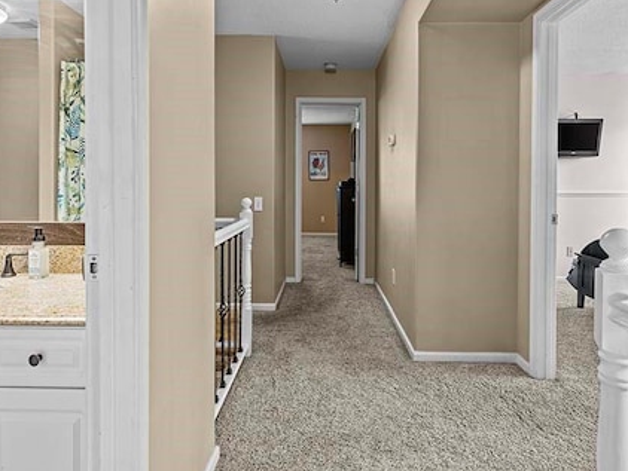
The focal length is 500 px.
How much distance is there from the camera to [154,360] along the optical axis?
1365 millimetres

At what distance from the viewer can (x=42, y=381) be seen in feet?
4.34

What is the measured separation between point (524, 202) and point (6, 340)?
111 inches

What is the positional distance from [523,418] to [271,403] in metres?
1.27

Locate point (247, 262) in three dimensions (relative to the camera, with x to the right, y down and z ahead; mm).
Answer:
(-442, 171, 3369)

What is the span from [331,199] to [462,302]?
7.48 metres

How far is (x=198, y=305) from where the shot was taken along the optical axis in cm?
181

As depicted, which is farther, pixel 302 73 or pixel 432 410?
pixel 302 73

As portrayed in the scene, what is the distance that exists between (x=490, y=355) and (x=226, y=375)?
1.70m

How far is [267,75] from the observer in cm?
431

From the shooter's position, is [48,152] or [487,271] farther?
[487,271]

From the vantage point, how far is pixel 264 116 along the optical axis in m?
4.33

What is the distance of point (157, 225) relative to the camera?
1.35m

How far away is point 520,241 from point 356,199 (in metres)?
3.00

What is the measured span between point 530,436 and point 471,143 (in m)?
1.75

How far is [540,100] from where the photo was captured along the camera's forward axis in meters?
2.90

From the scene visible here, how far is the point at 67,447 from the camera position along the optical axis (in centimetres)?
132

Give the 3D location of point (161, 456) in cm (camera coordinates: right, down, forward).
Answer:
(-42, 61, 144)

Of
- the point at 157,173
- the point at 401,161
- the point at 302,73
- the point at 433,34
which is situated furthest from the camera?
the point at 302,73

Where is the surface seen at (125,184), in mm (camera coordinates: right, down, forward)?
(-437, -120, 1159)

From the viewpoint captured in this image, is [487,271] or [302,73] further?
[302,73]

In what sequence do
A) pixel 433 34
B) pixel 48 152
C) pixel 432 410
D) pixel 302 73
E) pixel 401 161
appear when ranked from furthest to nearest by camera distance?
pixel 302 73, pixel 401 161, pixel 433 34, pixel 432 410, pixel 48 152

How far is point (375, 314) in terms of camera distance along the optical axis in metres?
4.50
